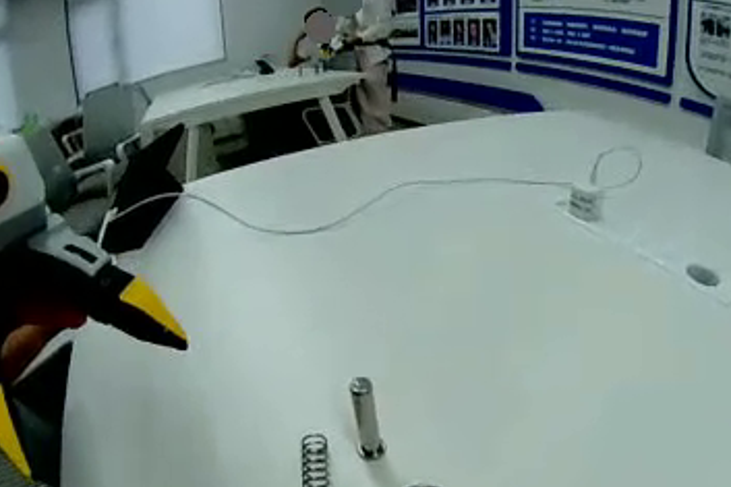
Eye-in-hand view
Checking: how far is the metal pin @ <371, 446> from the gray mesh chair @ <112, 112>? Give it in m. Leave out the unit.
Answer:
3.048
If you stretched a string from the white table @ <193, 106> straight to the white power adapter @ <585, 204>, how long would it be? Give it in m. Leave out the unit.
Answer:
1.920
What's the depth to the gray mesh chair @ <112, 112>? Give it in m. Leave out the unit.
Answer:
2.137
